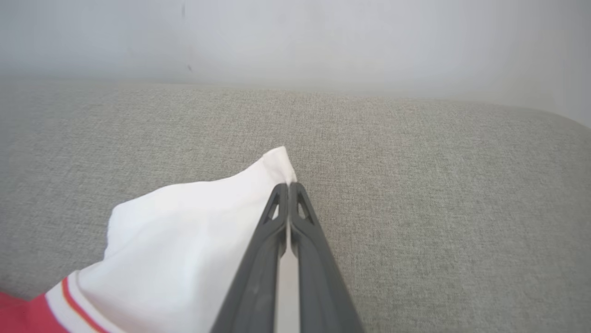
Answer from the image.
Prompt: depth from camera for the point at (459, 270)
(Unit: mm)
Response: I'd say 138 mm.

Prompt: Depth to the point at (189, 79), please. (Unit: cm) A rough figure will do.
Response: I'd estimate 39 cm.

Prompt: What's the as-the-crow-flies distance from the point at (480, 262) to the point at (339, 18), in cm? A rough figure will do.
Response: I'd say 31 cm.

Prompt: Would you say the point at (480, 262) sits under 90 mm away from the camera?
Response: No

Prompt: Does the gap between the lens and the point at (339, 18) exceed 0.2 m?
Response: Yes

